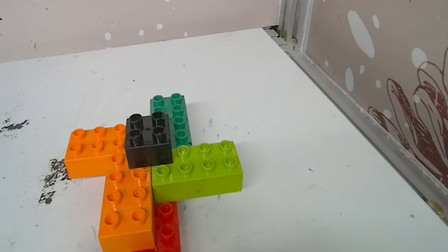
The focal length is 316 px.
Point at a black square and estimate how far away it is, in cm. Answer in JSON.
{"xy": [147, 141], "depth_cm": 22.3}
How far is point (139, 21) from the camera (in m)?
0.48
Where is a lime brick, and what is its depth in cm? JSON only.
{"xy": [198, 172], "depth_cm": 22.4}
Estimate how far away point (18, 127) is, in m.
0.32
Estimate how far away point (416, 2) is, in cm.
29.8
